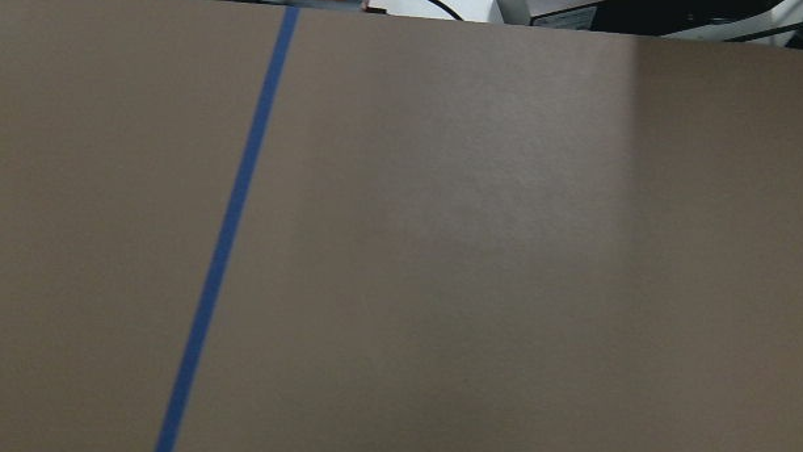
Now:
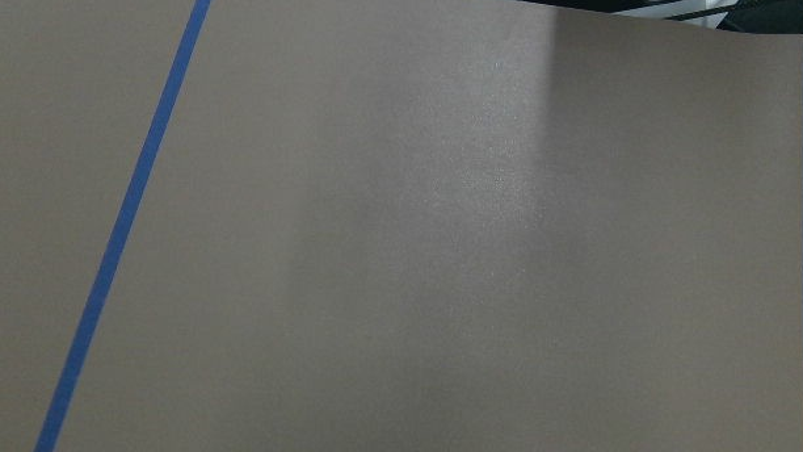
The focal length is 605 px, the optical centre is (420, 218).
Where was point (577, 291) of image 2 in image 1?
[681, 327]
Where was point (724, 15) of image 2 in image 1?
[793, 32]
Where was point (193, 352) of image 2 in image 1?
[298, 403]
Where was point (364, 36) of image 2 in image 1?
[443, 75]
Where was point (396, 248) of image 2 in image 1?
[493, 290]
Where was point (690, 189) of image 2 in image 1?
[789, 217]
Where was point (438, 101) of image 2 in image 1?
[523, 138]
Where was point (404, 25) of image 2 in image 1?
[482, 62]
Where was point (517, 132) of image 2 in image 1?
[605, 165]
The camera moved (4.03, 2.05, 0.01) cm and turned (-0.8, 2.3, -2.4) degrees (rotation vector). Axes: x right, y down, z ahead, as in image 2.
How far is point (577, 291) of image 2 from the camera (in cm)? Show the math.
Same point in image 1: (681, 327)
Lens distortion: small
Corrected for the turn = (681, 327) rotated by (0.8, -2.3, 2.4) degrees = (648, 327)
Parallax in x = 648 - 577 = 71 px
Pixels from centre = 648 - 420 = 228 px
Depth = (focal length · move right - pixels from centre · move ahead) / parallax = (605 · 4.03 - 228 · 0.01) / 71 = (2438.15 - 2.28) / 71 = 2435.87 / 71 = 34.3 cm
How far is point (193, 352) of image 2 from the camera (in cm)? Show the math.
Same point in image 1: (298, 403)
Lens distortion: small
Corrected for the turn = (298, 403) rotated by (0.8, -2.3, 2.4) degrees = (266, 390)
Parallax in x = 266 - 193 = 73 px
Pixels from centre = 266 - 420 = -154 px
Depth = (focal length · move right - pixels from centre · move ahead) / parallax = (605 · 4.03 - (-154) · 0.01) / 73 = (2438.15 - (-1.54)) / 73 = 2439.69 / 73 = 33.4 cm
